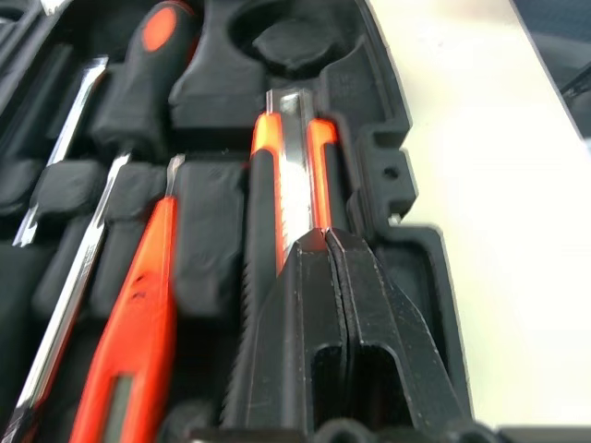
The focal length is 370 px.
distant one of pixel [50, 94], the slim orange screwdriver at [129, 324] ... Pixel [50, 94]
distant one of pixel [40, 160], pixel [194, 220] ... Pixel [40, 160]
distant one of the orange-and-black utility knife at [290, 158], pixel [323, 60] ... Pixel [323, 60]
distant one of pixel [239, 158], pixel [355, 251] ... Pixel [239, 158]
